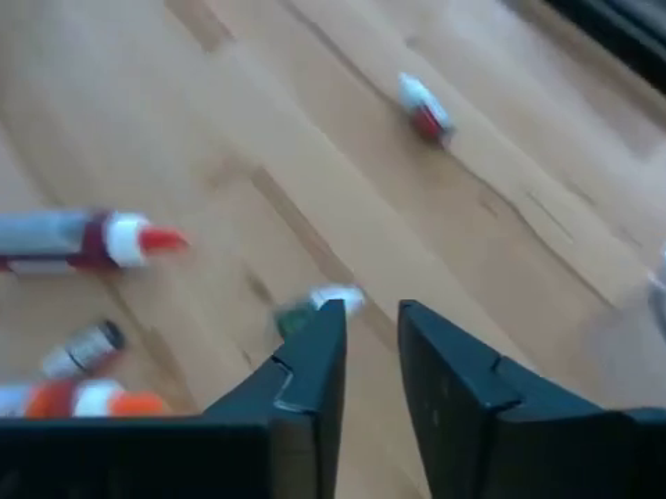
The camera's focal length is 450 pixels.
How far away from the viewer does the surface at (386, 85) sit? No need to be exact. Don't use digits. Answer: Thirty centimetres.
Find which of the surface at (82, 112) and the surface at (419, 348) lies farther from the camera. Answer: The surface at (82, 112).
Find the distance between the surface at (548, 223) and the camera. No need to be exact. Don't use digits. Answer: Twenty-six centimetres.
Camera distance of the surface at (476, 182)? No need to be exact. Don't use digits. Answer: Twenty-eight centimetres.
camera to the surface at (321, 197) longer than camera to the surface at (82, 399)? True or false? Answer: True.
